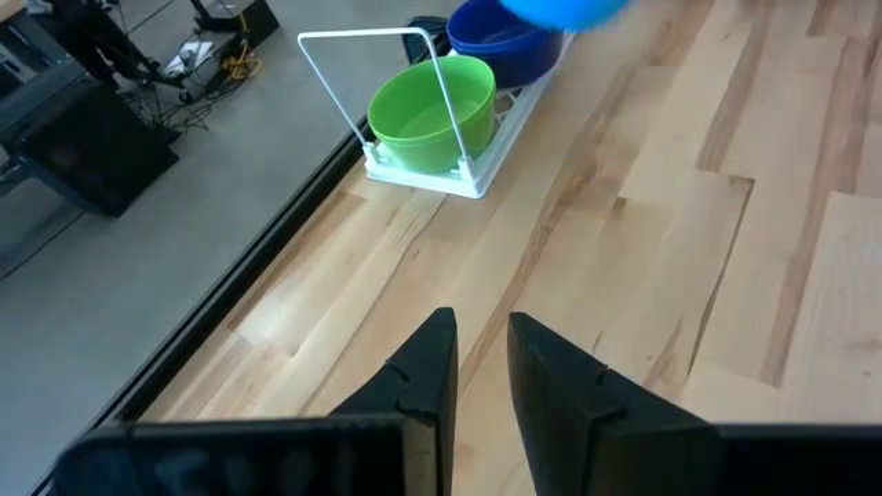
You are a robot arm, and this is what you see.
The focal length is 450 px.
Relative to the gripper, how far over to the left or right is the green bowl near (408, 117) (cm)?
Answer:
4.9 centimetres to the left
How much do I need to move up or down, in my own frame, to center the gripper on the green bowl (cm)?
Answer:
2.8 centimetres up
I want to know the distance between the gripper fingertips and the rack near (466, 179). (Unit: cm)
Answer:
29.8 centimetres
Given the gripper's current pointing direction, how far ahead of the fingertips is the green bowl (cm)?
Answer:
38.6 centimetres
